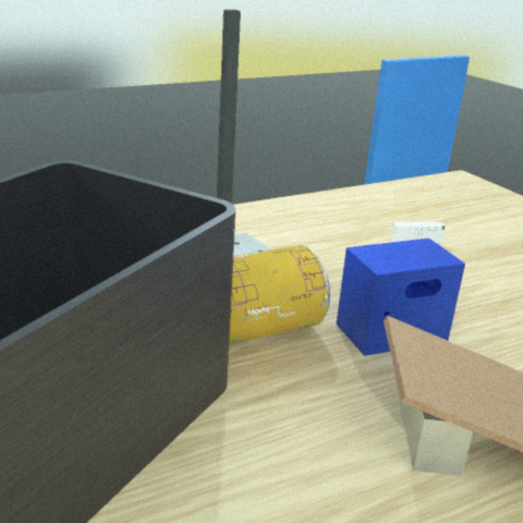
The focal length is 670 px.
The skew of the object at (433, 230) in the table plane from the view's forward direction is 81 deg.
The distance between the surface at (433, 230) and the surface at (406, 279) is 9.7 inches.
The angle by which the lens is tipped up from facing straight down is 64 deg.
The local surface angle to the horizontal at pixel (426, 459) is 90 deg.
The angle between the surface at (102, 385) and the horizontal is 90 deg.
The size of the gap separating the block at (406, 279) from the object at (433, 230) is 6.0 inches.
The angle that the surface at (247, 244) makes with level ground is 0 deg.
